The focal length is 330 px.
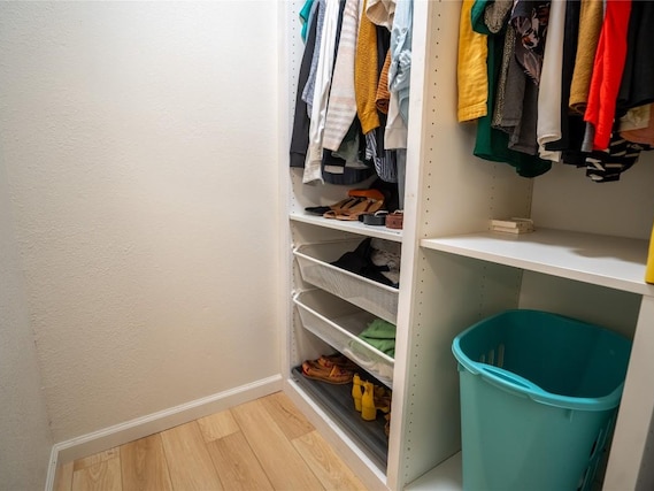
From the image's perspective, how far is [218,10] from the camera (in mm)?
1175

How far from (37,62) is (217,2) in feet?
1.98

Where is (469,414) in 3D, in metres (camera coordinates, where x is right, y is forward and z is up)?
(0.34, 0.81, -0.41)

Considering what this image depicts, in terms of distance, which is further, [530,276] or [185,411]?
[185,411]

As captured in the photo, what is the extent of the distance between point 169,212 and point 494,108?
1.07m

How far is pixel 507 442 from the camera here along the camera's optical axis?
2.45ft

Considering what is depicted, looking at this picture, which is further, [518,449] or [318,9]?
[318,9]

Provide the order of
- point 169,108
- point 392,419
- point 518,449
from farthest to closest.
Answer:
1. point 169,108
2. point 392,419
3. point 518,449

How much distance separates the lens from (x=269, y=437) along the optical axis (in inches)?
50.4

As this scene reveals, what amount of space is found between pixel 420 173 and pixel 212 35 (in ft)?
3.06

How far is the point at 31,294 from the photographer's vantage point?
3.32 feet

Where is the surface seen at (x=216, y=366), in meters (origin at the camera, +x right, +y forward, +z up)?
(-0.47, 1.39, -0.51)

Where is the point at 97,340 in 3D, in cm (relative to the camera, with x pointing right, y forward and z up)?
(-80, 114, -33)

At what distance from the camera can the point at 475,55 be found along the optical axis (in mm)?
762

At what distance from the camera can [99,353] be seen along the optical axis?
3.77 ft

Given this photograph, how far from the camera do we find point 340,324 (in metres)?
1.37

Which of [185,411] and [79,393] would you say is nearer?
[79,393]

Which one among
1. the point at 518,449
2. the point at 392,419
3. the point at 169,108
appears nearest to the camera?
the point at 518,449

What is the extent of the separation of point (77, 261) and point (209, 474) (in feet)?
2.73

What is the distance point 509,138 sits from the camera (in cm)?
81

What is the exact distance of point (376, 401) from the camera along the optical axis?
1.25 m

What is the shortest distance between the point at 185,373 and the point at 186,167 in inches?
32.0

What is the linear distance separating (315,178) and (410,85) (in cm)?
50
